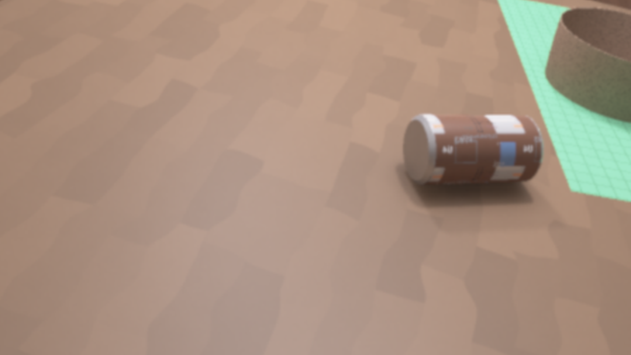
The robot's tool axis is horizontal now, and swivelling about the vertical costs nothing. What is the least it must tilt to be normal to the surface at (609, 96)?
3°

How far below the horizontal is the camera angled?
35°

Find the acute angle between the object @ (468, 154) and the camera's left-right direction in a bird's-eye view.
15°

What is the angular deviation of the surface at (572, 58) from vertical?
2°

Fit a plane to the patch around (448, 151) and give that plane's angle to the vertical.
31°

